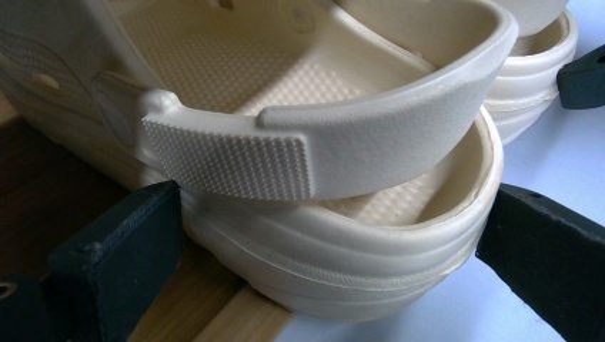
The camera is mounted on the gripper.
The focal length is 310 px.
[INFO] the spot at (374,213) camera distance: 97mm
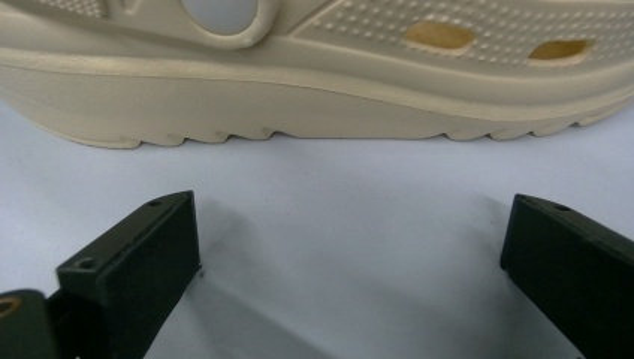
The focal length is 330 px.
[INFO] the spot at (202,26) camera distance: 79mm
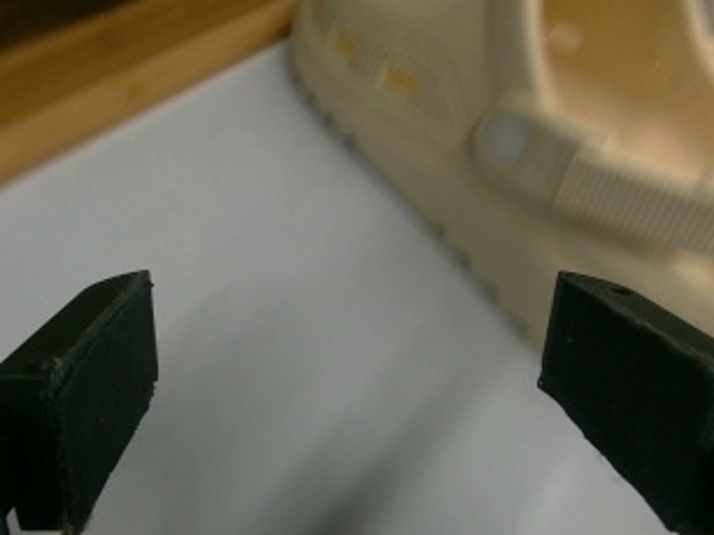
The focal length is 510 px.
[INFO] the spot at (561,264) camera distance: 160mm
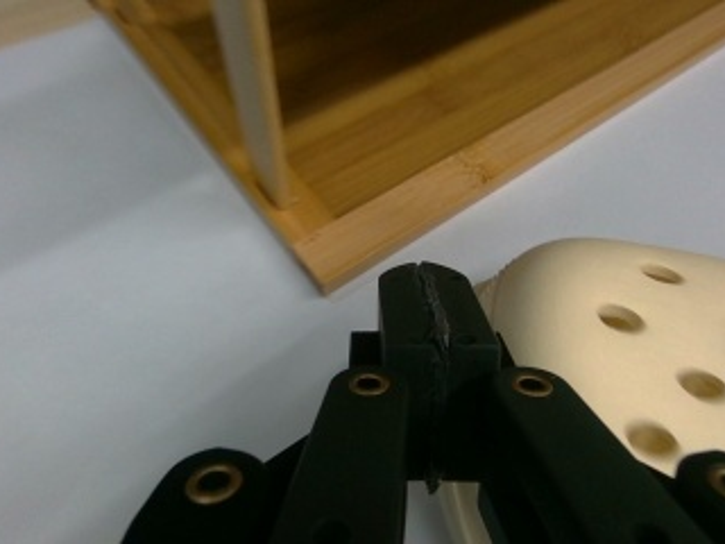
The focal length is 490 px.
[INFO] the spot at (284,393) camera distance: 160mm
